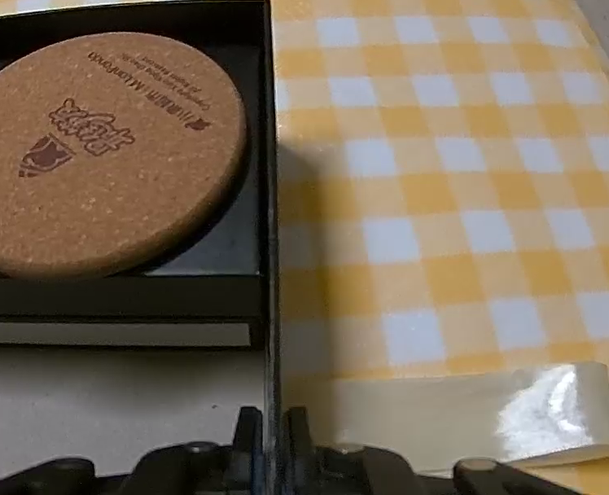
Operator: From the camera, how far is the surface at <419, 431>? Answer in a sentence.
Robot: The camera is 17.9 cm from the surface at <419, 431>.
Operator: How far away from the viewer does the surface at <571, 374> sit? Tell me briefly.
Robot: 18.2 cm or so.
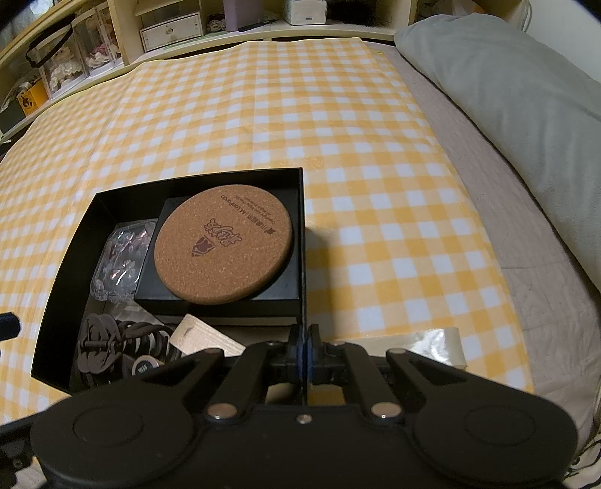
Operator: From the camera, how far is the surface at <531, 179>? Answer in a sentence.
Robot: The camera is 25.9 cm from the surface at <531, 179>.
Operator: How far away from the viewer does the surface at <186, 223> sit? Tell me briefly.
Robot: 18.2 cm or so.
